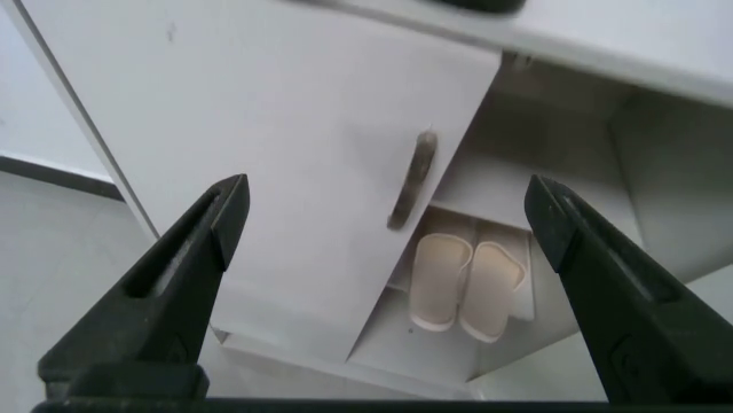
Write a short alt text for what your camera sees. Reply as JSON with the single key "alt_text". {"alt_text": "A robot gripper in front of a white cabinet, with a pair of pale slippers inside"}
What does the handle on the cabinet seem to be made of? Metal
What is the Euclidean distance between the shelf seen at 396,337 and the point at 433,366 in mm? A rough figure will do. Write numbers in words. Eighty millimetres.
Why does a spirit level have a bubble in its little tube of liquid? The bubble rises to the highest point of the tube, so it sits in the middle when the surface is level.
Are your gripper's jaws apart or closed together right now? Apart
